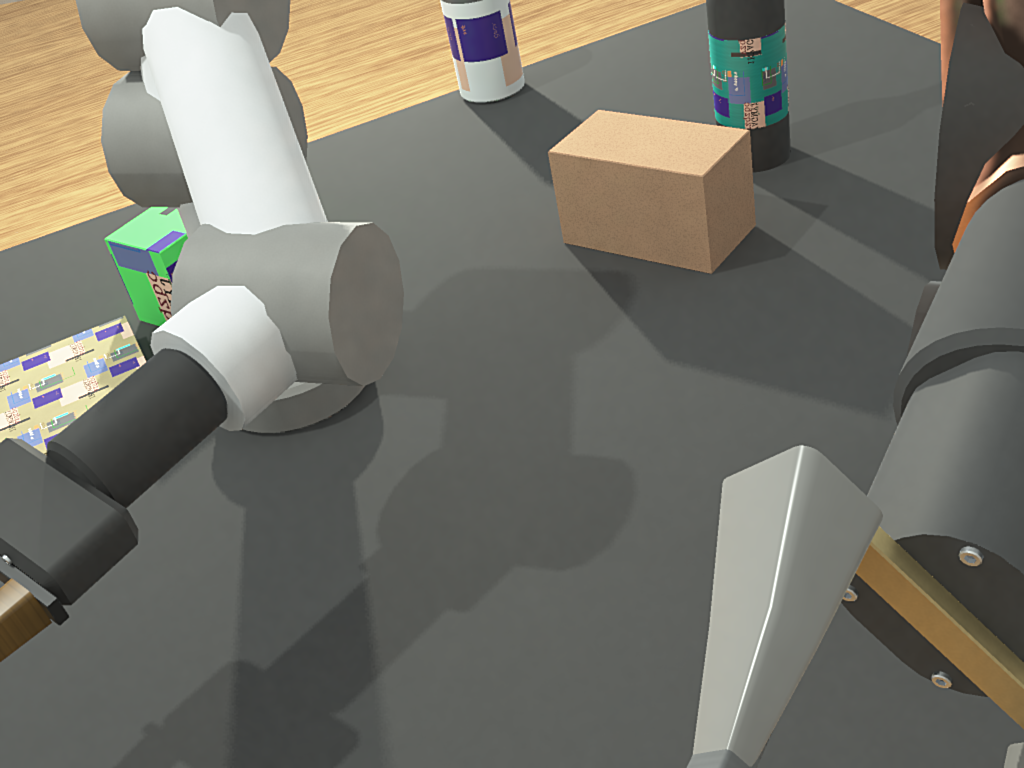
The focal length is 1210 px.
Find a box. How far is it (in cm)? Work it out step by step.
Pixel: (655, 188)
Edges: (552, 177), (754, 205)
Apparent span = sqrt((754 - 552)^2 + (205 - 177)^2) = 204 px
Actual span ≈ 15.5 cm
Distance = focal length * actual span / apparent span = 1210 * 15.5 / 204 = 91.9 cm
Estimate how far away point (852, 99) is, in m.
1.077
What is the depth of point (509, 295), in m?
0.922
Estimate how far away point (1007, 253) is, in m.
0.326
